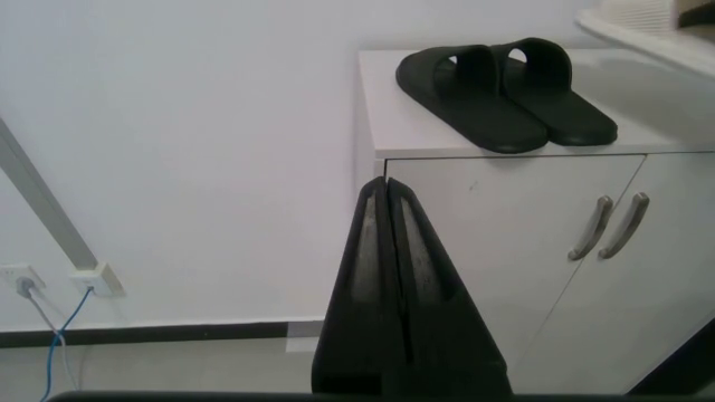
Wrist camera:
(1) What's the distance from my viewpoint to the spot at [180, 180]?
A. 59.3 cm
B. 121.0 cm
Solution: A.
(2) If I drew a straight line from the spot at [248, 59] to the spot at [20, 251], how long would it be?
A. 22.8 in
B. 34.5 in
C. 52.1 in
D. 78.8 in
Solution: A.
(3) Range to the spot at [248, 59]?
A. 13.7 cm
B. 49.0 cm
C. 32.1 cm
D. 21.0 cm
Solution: B.
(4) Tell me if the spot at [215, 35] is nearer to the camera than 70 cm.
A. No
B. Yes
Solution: B.
